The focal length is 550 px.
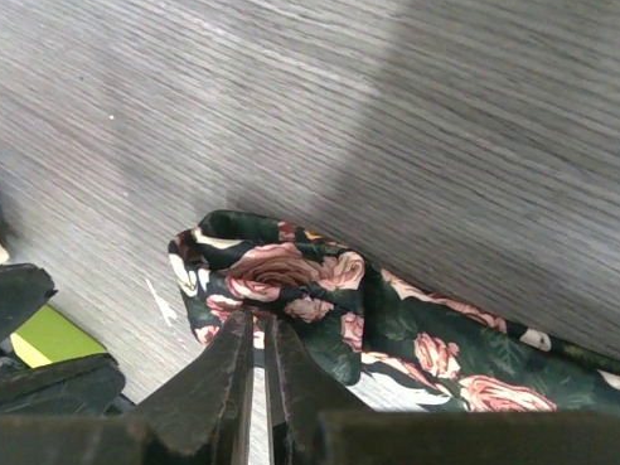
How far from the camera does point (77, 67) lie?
17.6cm

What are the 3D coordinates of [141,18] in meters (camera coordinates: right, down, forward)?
(-0.047, -0.060, 0.151)

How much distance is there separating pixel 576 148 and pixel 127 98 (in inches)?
5.03

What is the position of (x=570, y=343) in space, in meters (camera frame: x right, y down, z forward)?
(0.059, 0.025, 0.126)

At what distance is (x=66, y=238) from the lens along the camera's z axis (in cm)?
24.0

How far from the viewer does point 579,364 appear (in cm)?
12.2

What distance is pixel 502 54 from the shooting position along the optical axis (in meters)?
0.107

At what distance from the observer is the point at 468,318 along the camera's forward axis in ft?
0.432

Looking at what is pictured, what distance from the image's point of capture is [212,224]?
16.0cm

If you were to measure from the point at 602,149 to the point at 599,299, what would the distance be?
3.4cm

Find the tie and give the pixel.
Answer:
[295,279]

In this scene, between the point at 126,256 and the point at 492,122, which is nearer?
the point at 492,122

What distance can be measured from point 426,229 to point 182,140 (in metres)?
0.079

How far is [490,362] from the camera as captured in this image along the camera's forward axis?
126 mm

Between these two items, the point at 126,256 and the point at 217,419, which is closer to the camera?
the point at 217,419

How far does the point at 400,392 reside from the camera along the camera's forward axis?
157 millimetres

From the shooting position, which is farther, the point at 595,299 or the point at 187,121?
the point at 187,121

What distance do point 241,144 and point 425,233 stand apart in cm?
5.7
